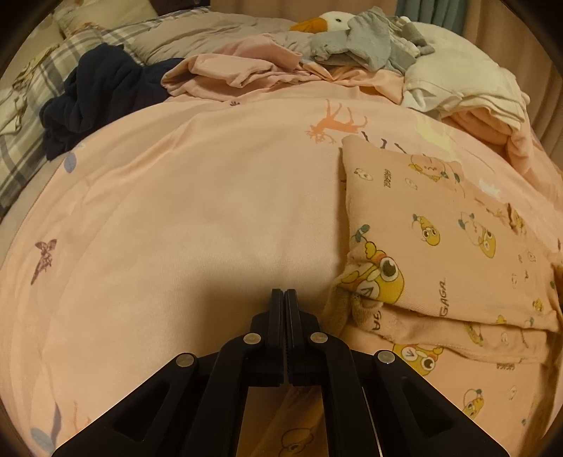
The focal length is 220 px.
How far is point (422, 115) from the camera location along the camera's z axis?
0.21m

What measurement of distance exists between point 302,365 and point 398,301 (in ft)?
0.19

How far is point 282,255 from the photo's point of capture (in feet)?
0.41

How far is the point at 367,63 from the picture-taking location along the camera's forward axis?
25.0cm

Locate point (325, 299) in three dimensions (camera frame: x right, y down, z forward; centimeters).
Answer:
(2.4, 3.1, 11.1)

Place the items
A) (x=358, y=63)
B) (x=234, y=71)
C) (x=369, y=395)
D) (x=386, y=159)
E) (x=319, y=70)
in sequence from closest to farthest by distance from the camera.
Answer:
(x=369, y=395), (x=386, y=159), (x=234, y=71), (x=358, y=63), (x=319, y=70)

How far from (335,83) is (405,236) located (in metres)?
0.34

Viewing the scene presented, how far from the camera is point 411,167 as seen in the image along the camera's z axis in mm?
165

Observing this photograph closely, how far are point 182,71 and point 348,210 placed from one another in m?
0.33

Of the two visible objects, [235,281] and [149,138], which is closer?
[235,281]

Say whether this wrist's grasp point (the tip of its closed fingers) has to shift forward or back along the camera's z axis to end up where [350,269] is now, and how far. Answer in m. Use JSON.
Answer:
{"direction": "back", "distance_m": 0.023}

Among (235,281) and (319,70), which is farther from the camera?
(319,70)

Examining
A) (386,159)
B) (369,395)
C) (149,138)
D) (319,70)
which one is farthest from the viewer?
(319,70)

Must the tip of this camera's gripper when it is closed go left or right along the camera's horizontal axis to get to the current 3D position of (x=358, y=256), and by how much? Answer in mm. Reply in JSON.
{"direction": "right", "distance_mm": 40}

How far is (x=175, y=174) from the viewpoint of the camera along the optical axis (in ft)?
0.52

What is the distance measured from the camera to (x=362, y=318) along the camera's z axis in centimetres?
9.8

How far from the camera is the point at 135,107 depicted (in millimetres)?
222

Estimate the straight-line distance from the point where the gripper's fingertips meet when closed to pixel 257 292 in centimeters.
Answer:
2.3

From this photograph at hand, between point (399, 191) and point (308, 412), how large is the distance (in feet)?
0.49

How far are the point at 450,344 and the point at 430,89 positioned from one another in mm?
352

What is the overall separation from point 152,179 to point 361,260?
0.557 feet

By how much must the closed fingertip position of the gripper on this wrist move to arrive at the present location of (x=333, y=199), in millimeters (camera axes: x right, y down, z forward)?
(37, -64, 18)

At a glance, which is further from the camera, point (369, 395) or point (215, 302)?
point (215, 302)

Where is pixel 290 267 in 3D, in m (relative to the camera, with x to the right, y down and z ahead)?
(0.005, 0.015, 0.120)

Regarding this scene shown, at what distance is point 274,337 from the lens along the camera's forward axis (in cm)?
7.9

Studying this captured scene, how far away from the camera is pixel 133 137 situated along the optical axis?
19.8 centimetres

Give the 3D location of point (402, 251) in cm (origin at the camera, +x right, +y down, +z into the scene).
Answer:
(6.7, 0.6, 10.7)
